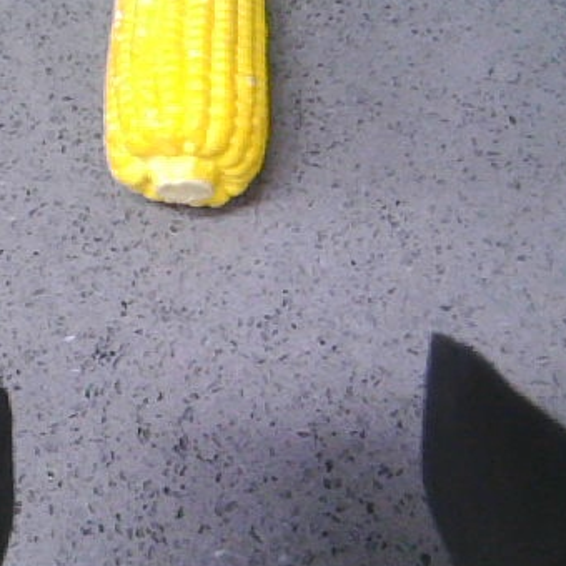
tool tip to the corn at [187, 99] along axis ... 136 mm.
